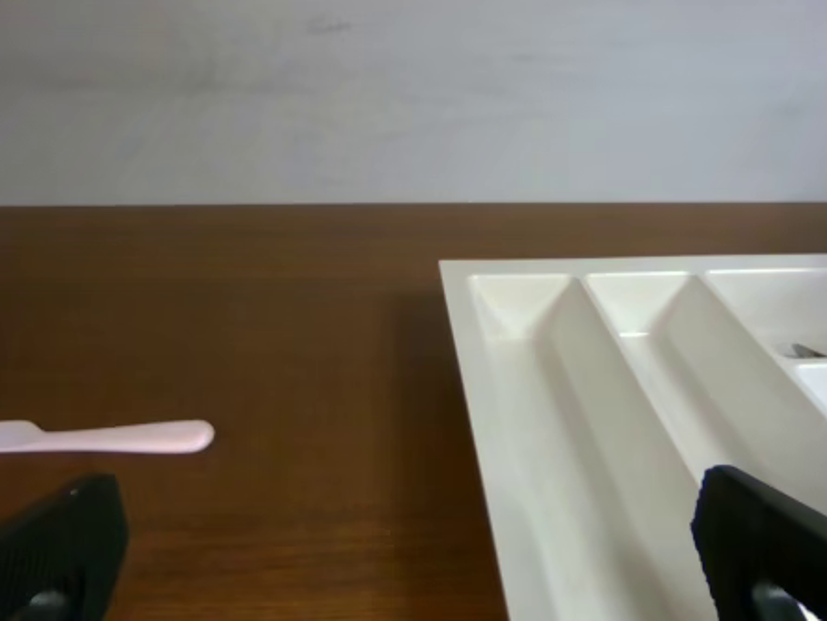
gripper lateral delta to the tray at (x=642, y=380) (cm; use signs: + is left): -12.0
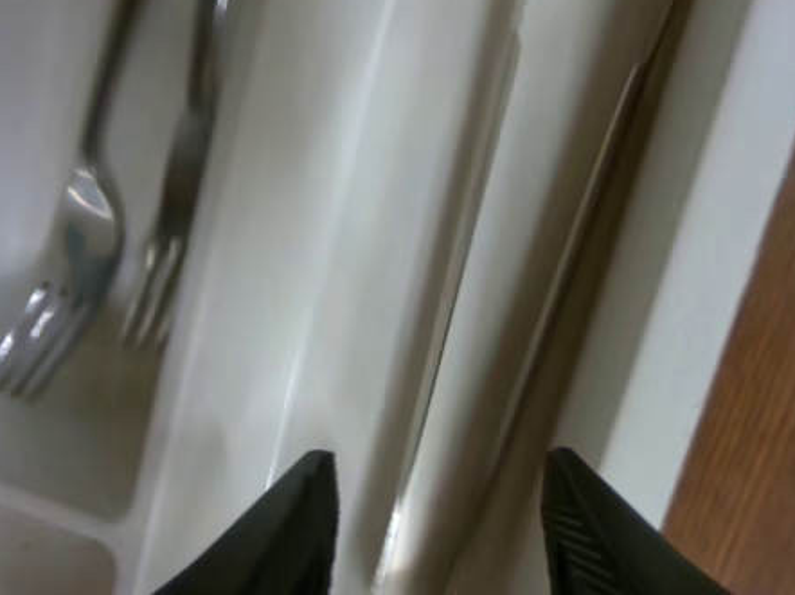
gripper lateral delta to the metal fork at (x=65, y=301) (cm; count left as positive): 12.1
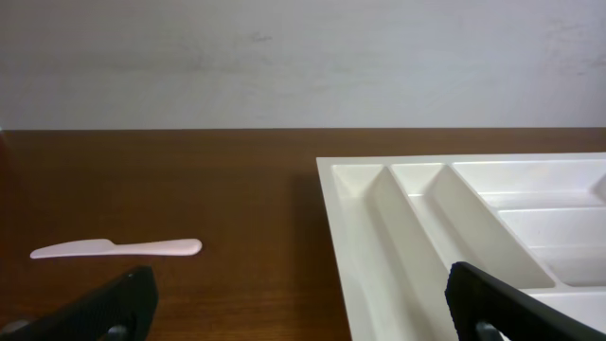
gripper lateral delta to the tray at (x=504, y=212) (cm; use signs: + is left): -21.8
